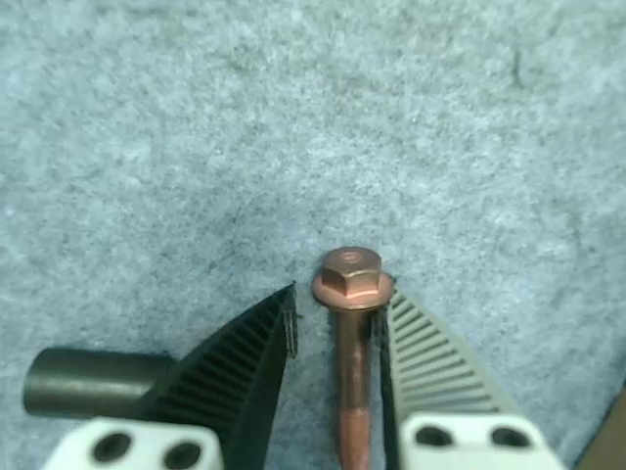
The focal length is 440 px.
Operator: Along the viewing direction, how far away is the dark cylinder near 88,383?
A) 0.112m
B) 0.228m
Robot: A
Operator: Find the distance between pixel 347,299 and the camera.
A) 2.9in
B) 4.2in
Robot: B
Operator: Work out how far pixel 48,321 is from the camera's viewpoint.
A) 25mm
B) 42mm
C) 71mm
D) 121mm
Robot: D
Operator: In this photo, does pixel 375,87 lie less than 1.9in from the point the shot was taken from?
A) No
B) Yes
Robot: A
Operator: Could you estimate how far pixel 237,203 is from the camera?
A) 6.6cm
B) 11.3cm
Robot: B
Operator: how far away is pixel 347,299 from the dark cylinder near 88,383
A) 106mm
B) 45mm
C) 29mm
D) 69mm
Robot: D
